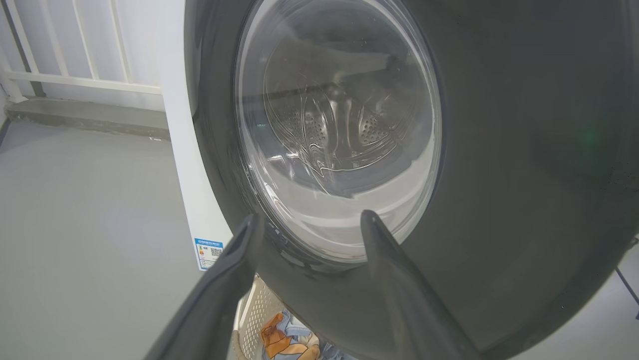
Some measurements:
estimated 3D distance, the spot at (x=64, y=98) to the spot at (x=175, y=97) ... 1.45 m
white railing in frame ... yes
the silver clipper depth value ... no silver clipper visible
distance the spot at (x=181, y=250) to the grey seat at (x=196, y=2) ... no grey seat visible
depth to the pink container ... no pink container in view
